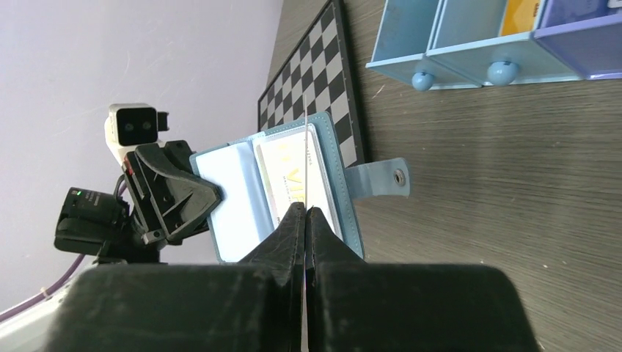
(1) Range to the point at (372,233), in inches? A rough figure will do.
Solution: 15 inches.
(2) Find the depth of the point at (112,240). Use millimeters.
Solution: 349 millimeters from the camera.
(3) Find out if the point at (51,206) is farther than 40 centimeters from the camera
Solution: Yes
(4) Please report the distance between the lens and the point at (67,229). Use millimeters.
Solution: That's 328 millimeters.
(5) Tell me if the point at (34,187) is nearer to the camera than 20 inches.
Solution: No
